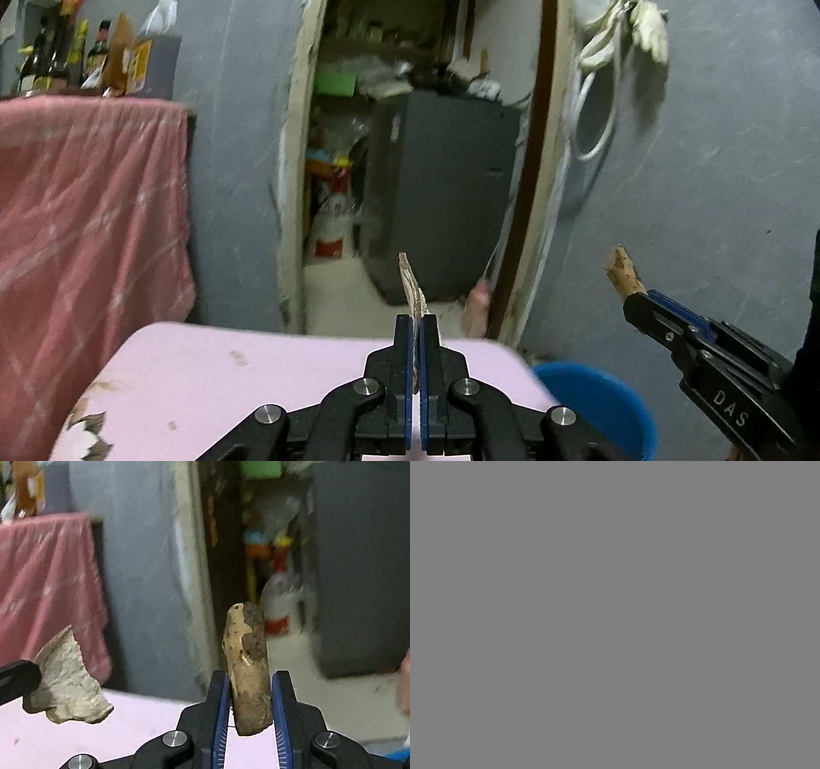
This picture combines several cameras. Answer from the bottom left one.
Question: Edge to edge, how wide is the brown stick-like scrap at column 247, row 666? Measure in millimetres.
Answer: I'd put it at 17 millimetres.

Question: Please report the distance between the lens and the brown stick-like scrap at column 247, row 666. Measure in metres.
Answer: The brown stick-like scrap at column 247, row 666 sits about 0.123 metres away.

